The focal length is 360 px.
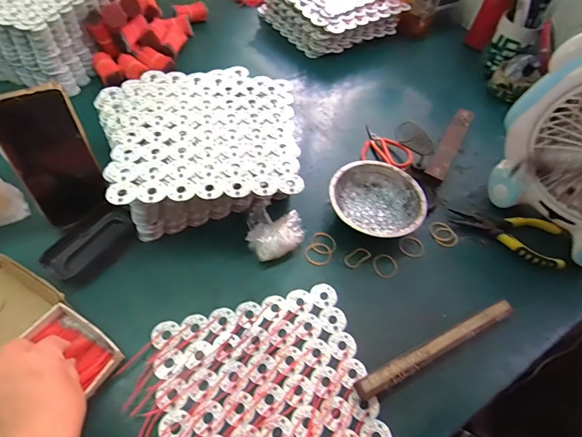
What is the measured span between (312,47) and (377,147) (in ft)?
0.953

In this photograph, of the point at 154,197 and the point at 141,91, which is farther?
the point at 141,91

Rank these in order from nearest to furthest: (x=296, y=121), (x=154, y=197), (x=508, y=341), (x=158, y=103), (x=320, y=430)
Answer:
(x=320, y=430)
(x=154, y=197)
(x=508, y=341)
(x=158, y=103)
(x=296, y=121)

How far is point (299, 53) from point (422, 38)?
28.8 cm

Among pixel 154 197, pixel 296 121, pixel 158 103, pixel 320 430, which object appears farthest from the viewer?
pixel 296 121

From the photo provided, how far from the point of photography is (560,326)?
431 millimetres

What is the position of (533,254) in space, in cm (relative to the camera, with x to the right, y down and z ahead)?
(31.4, 4.7, 46.8)

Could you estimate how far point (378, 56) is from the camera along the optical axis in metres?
0.791

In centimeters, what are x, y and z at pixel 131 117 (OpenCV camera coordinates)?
(-20.4, -12.9, 46.3)

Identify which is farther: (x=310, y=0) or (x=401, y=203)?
(x=310, y=0)

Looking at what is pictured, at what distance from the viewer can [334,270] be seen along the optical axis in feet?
1.509

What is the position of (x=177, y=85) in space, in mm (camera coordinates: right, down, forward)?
(-161, -187, 511)

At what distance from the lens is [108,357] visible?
0.366 meters

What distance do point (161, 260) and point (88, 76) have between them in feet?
1.341

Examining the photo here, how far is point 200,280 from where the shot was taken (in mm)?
439

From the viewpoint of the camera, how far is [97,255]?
444 mm

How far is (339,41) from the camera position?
2.422 feet

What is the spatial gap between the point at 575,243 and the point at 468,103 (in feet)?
1.264

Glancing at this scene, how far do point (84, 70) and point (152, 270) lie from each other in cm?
42.2

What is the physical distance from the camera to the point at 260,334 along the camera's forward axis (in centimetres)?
40.3

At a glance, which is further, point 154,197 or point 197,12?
point 197,12

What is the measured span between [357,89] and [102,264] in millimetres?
531

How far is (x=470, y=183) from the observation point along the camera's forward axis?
21.76 inches
